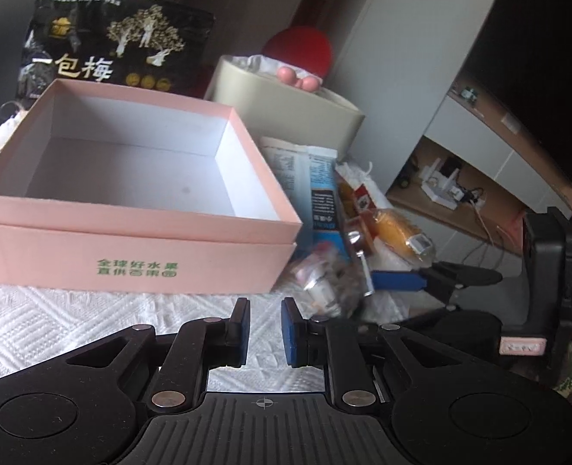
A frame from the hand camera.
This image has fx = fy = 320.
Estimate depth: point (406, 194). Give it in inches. The depth is 57.5 in.
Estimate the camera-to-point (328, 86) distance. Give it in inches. Estimated at 39.1 in.
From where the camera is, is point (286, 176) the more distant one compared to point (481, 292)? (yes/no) yes
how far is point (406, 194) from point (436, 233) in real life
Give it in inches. The distance is about 11.0 in.
